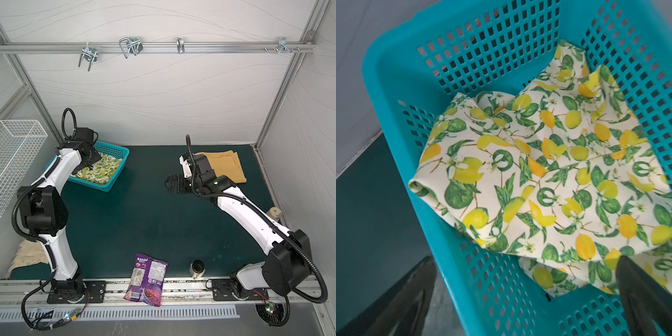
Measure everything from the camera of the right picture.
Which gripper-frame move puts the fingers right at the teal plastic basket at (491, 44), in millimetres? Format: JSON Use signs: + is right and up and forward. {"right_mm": -35, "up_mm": 105, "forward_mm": 194}
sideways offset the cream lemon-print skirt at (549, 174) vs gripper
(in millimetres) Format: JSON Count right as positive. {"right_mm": 29}
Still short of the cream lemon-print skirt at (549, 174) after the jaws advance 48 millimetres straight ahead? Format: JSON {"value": true}
